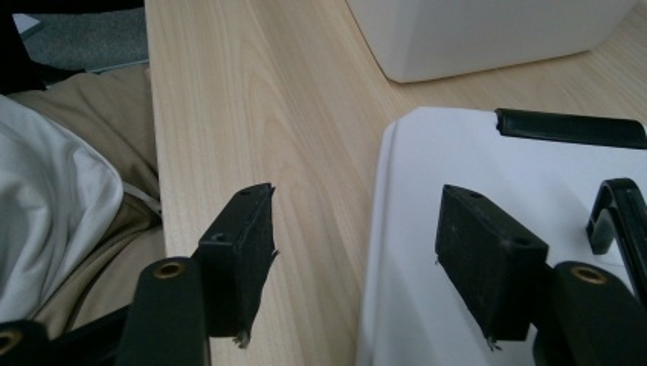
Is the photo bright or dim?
It is somewhat dim, with soft, muted light.
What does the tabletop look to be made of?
It looks like pale wood or a wood-effect laminate.
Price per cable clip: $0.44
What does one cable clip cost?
$0.44
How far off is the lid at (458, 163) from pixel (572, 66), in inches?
5.9 in.
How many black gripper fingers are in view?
There are two black gripper fingers.
